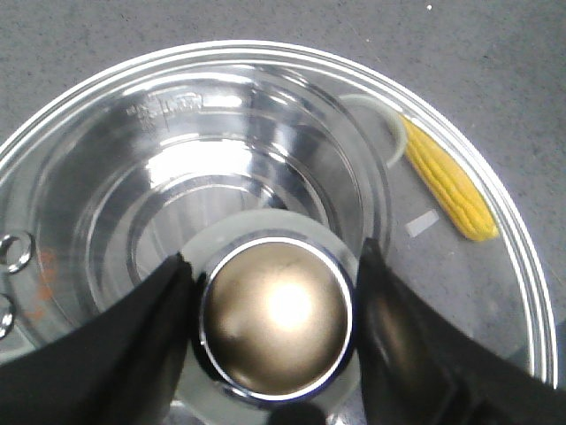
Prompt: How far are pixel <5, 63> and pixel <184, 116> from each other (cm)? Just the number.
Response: 27.4

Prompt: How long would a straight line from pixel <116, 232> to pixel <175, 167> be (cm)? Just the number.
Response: 6.6

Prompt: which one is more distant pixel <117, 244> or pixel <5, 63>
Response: pixel <5, 63>

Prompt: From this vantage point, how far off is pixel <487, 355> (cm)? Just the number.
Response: 7.7

